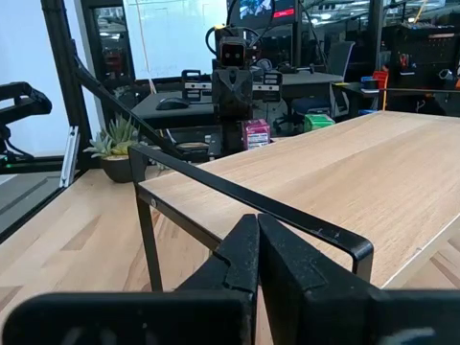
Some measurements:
The gap from the gripper tips to the black frame rail at (342,239) is around 3.1 centimeters.
